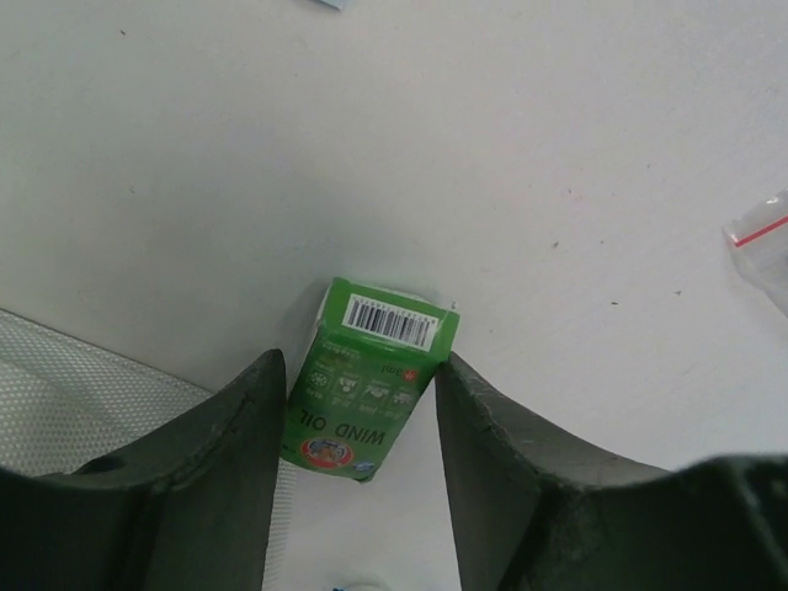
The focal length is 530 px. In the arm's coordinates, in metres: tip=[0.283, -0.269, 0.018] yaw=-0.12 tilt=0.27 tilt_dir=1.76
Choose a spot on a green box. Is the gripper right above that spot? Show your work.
Green box: pixel (373, 376)
Going straight down, the gripper lands at: (359, 361)
Gap right in the picture: about 0.005 m
Gap up in the picture: about 0.007 m (measured in the arm's xy plane; from this camera angle, the point appears below the landing spot)
Picture right, in the arm's axes = (cos(yaw), sin(yaw)) = (cos(-0.12), sin(-0.12)) = (0.993, -0.120)
Picture up, in the arm's axes = (-sin(yaw), cos(yaw)) = (0.120, 0.993)
Move = gap right * picture right + gap up * picture up = 0.005 * (0.993, -0.120) + 0.007 * (0.120, 0.993) = (0.006, 0.006) m
Target = tip + move = (0.283, -0.269) + (0.006, 0.006) = (0.289, -0.263) m
Length of the move = sqrt(0.006^2 + 0.006^2) = 0.008 m
Lined up (within 0.02 m)? 0.008 < 0.02, so yes
